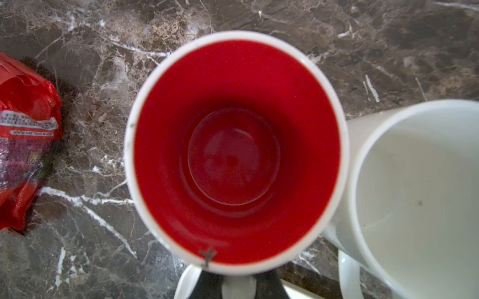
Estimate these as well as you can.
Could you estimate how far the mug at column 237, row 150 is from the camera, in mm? 130 mm
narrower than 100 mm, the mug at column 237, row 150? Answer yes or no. yes
